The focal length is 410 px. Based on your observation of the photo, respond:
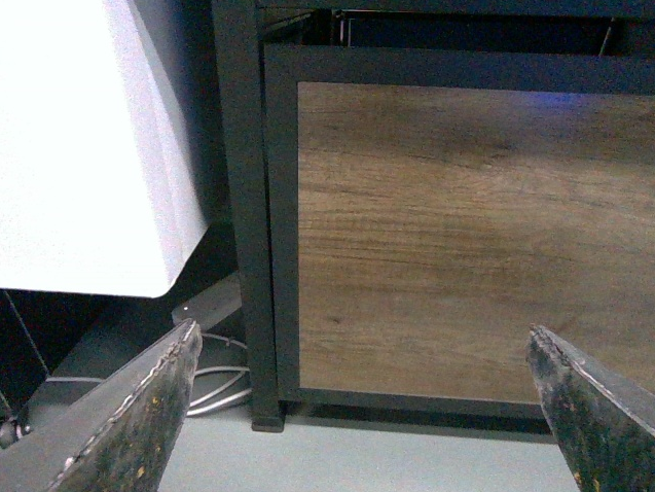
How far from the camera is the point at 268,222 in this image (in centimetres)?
40.7

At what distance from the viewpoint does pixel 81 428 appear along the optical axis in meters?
0.06

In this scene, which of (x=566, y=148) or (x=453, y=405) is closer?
(x=566, y=148)

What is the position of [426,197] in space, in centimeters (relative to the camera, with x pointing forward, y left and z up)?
(37.3, -8.9, 4.4)

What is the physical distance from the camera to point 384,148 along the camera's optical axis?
350mm

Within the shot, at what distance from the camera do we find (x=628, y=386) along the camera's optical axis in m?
0.08

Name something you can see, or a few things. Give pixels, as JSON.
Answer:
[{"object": "white cabinet", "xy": [81, 142]}]

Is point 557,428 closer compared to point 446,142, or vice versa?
point 557,428

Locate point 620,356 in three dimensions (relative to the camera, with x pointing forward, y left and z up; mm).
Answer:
(464, -335, -126)

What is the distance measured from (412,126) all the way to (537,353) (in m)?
0.27

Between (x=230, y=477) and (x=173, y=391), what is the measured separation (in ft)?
1.97

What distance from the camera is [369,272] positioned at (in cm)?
42.6

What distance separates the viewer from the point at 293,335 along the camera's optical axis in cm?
48.9

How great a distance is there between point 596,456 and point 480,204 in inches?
12.56

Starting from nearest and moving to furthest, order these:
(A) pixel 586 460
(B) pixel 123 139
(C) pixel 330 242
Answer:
(A) pixel 586 460, (B) pixel 123 139, (C) pixel 330 242

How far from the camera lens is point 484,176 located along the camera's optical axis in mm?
358

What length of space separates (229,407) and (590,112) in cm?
63.9

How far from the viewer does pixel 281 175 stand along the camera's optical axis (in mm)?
369
